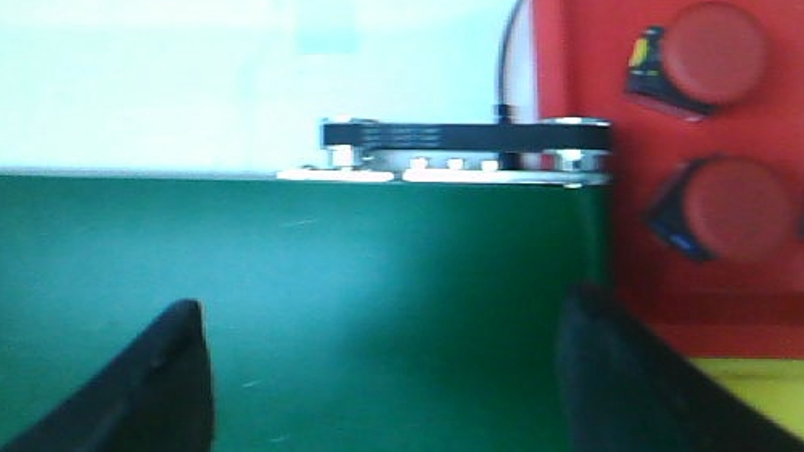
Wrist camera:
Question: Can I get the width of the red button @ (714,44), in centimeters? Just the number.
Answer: 3.6

